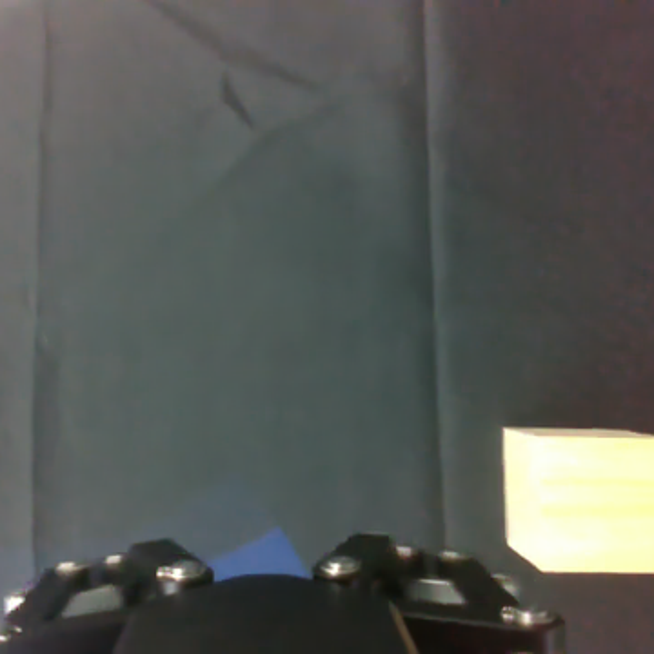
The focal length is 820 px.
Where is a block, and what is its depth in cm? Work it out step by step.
Pixel: (589, 478)
Edge pixels: (593, 429), (593, 571)
Size in pixels = 571 - 429 = 142 px
Real size ≈ 6.2 cm
Distance from the camera = focal length × real size / size in pixels = 820 × 6.2 / 142 = 35.8 cm
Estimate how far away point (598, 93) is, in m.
0.436
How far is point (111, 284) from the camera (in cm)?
43.5
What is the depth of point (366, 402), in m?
0.428
